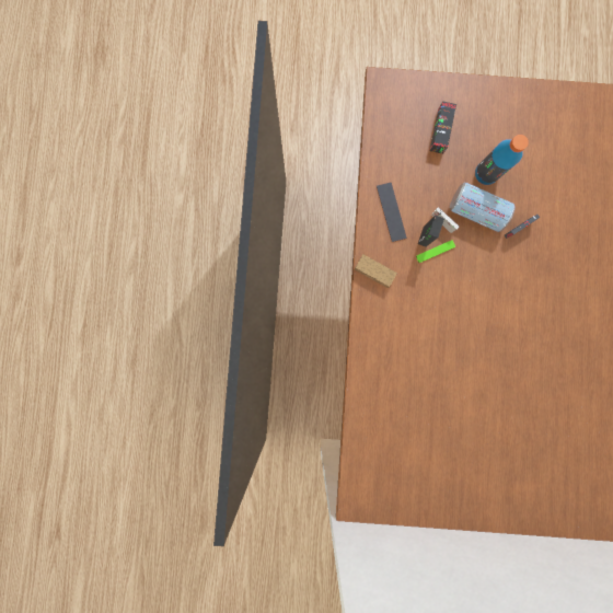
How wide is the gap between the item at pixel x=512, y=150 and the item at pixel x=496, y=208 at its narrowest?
31 mm

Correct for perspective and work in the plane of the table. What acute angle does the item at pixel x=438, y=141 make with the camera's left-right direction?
78°

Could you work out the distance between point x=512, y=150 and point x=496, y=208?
126 mm

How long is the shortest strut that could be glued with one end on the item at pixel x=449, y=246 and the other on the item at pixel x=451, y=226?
16 mm

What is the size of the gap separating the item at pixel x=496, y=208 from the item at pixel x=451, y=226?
19 mm

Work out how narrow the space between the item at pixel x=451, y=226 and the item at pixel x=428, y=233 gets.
23 mm

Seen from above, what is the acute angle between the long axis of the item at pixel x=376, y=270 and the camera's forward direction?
62°

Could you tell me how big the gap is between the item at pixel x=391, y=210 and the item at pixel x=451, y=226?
68 mm

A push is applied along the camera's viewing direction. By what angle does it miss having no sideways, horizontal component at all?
4°

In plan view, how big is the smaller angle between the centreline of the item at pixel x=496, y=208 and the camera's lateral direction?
25°

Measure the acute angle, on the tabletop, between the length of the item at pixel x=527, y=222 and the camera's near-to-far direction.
55°

